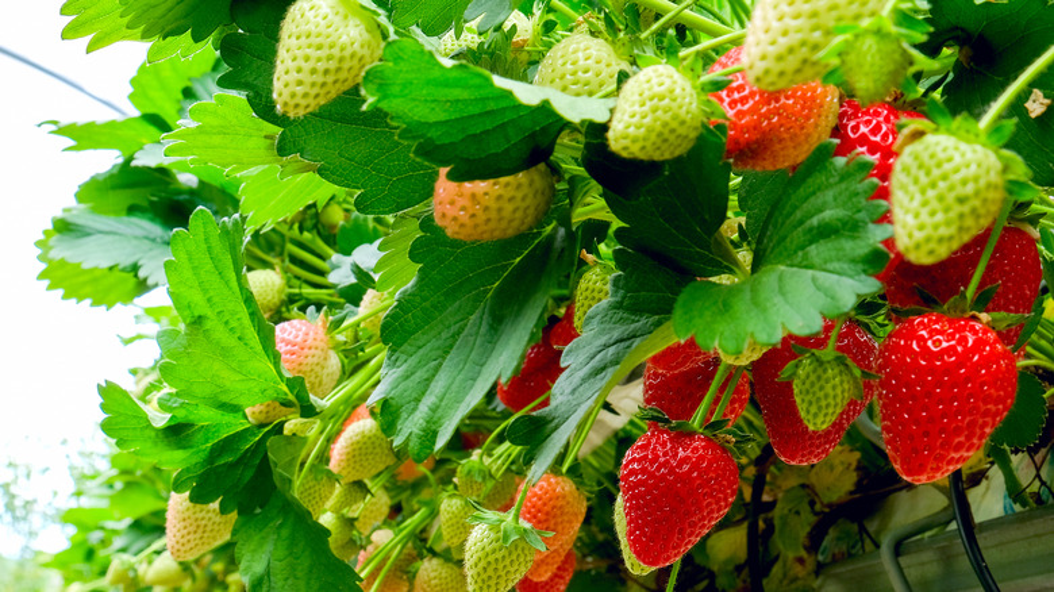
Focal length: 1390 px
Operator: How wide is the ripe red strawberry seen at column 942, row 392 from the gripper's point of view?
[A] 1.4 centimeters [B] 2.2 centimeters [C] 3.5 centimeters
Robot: [C] 3.5 centimeters
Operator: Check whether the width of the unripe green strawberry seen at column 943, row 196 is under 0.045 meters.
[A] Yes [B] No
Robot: [A] Yes
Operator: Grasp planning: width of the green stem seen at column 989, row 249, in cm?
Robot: 0.2 centimeters
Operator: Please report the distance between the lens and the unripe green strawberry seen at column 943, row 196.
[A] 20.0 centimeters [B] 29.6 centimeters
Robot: [B] 29.6 centimeters
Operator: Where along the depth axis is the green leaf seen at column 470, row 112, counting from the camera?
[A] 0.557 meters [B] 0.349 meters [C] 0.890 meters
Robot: [B] 0.349 meters
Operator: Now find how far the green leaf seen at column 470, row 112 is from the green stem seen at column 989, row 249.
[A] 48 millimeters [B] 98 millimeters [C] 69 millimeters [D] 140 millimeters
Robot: [D] 140 millimeters
